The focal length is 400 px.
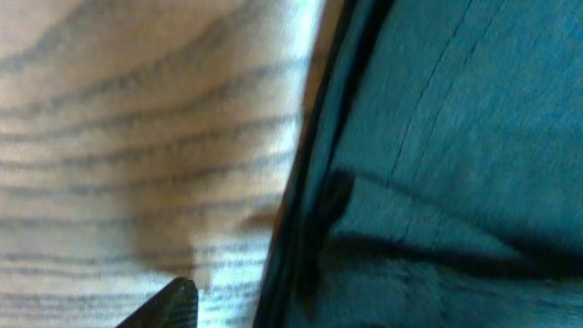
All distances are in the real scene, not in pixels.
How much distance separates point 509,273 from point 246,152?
78 mm

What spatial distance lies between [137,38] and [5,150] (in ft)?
0.132

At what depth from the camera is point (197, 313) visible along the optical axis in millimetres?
100

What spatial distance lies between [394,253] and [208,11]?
0.073m

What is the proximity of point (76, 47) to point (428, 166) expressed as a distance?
0.085 metres

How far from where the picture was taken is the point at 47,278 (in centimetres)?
9.9

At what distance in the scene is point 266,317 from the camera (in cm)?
10.7

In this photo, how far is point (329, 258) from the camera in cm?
10.0

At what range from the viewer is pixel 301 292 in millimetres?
103

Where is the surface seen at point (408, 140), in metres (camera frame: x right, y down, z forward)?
(0.028, -0.006, 0.096)

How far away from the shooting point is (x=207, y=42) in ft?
0.285

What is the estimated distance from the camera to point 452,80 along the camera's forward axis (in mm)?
94

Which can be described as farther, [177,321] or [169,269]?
[169,269]

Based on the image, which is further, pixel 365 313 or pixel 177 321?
pixel 365 313

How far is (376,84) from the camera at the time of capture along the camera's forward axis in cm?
9.2

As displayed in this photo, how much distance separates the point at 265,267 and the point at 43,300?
0.057 m

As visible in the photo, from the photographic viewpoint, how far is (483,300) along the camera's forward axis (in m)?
0.110

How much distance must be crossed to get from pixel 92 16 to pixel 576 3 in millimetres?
107

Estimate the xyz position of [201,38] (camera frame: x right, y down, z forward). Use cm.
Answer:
(-2.0, -2.7, 8.7)

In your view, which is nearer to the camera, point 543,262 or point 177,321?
point 177,321

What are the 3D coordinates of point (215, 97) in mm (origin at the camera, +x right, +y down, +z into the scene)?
(-17, -15, 90)
